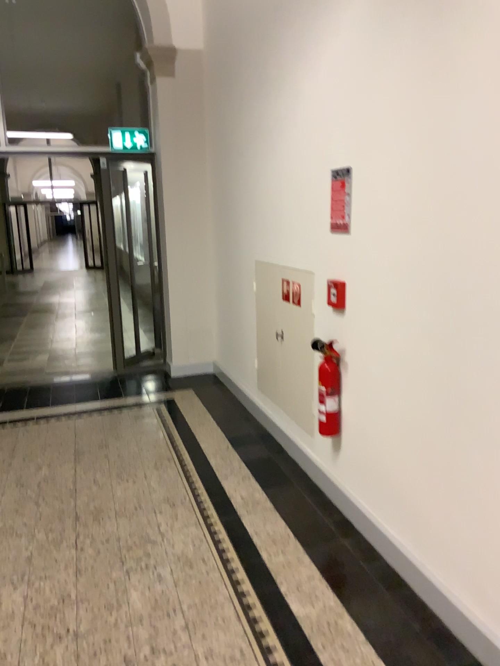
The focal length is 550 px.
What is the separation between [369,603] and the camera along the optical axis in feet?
7.29

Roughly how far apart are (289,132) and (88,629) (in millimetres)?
2704

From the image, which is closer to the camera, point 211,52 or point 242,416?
point 242,416

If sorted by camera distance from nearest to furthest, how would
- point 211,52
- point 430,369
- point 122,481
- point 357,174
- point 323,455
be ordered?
point 430,369 < point 357,174 < point 323,455 < point 122,481 < point 211,52

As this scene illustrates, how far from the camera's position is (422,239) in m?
2.09

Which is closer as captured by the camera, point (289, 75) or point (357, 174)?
point (357, 174)

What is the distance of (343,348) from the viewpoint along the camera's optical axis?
109 inches

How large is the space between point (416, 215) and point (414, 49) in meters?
0.60

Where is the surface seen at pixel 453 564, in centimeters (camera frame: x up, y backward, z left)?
(-88, -202, -75)

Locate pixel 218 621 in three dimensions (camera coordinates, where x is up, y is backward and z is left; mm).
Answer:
(-1151, -2141, 117)

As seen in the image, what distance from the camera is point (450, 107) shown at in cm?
186

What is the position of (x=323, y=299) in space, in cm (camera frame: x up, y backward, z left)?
(14, -296, -40)

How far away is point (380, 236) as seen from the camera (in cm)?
238

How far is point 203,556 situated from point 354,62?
7.70 feet

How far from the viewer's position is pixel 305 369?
3273mm

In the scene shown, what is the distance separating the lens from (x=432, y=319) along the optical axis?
2062mm

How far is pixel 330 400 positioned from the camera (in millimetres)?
2840

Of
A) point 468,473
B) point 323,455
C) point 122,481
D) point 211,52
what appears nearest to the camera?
point 468,473

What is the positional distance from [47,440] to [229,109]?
9.70 ft

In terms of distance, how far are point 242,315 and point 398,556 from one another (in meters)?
2.52

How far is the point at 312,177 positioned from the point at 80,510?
7.26 ft

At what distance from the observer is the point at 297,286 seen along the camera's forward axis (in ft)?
10.9

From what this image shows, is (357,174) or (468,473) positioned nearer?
(468,473)
